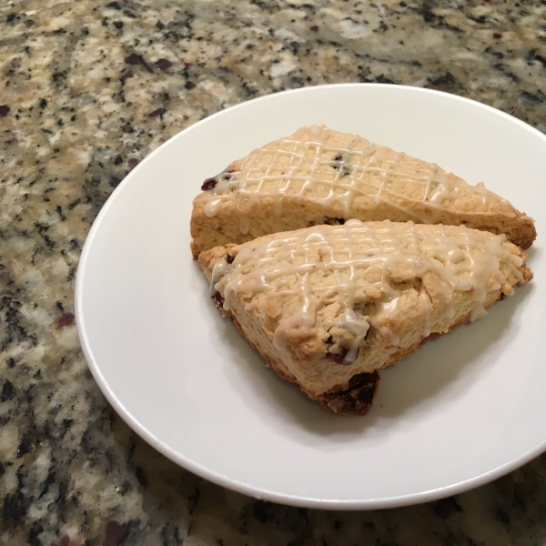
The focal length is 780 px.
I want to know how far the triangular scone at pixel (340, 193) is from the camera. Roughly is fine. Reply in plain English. 25 centimetres, roughly.
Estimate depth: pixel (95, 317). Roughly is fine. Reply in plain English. The camera is 24 centimetres from pixel (95, 317).
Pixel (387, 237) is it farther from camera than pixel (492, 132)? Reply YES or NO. NO
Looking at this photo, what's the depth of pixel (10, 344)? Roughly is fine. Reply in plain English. I'd estimate 27 centimetres.
